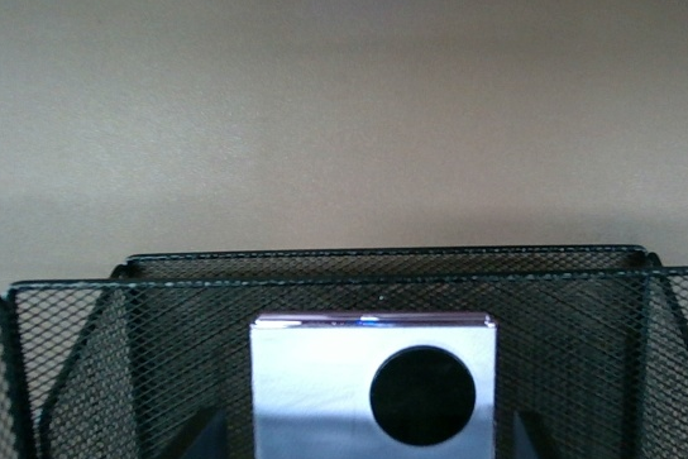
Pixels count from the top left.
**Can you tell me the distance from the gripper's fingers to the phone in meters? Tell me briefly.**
Straight-line range from the fingertips to the phone: 0.016 metres.

